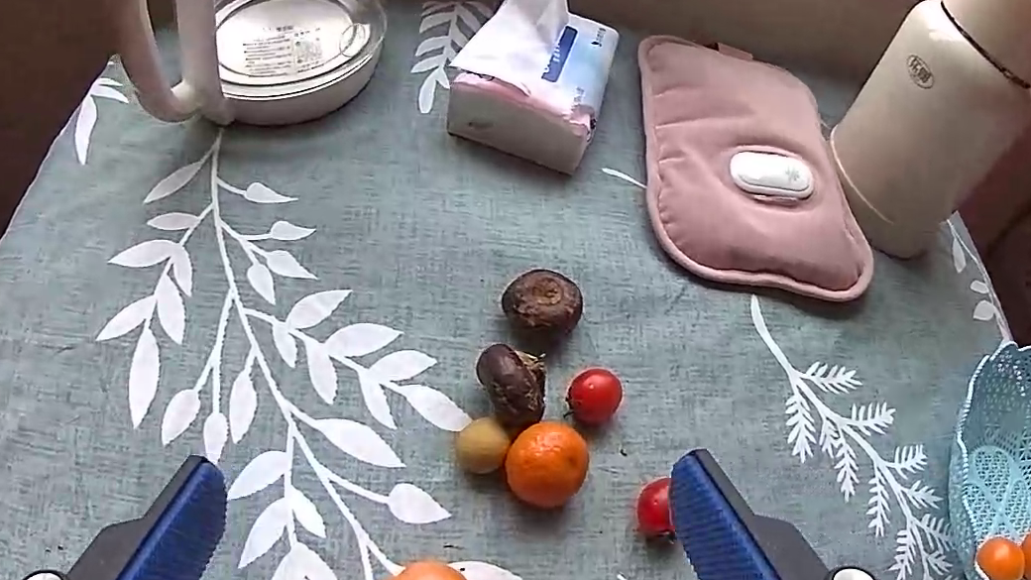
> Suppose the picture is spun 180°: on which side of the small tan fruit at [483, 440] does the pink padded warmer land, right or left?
Left
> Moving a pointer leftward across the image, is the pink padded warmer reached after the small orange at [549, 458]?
No
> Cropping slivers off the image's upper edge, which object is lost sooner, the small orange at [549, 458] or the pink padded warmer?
The pink padded warmer
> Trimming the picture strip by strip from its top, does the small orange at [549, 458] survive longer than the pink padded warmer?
Yes
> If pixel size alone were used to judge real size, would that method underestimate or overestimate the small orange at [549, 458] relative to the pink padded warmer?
Overestimate
